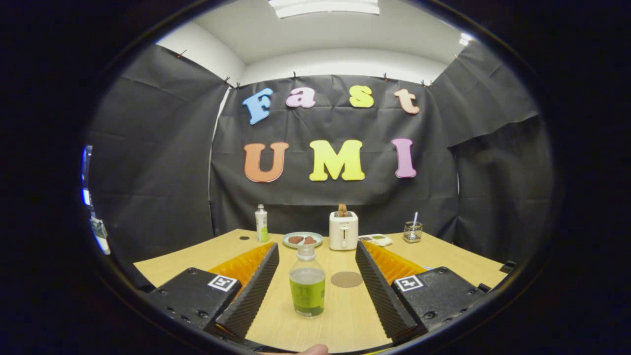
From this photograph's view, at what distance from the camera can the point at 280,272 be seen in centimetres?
40.0

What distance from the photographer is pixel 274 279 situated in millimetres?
356

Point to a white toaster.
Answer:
(344, 230)

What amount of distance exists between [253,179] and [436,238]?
43.71 inches

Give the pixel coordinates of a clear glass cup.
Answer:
(412, 231)

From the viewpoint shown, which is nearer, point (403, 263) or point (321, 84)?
point (403, 263)

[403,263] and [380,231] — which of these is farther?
[380,231]

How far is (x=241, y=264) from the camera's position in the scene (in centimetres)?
9.4

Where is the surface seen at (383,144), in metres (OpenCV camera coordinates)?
(0.406, -0.264, 0.932)

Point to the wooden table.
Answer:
(444,254)

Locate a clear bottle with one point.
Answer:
(306, 285)

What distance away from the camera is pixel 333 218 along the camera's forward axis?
630mm

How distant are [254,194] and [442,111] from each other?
158.9cm

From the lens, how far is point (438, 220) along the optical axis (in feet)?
2.754

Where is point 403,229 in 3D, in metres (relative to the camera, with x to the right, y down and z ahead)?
(0.527, 0.349, 0.861)

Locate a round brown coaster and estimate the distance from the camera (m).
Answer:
(346,279), 0.366 m

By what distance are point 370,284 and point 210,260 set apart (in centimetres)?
56.7

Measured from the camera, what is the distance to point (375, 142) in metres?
0.938

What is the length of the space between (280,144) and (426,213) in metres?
1.094

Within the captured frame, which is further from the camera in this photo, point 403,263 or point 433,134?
point 433,134

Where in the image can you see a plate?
(302, 239)

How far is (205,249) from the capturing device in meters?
0.458

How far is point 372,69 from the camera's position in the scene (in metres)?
1.032
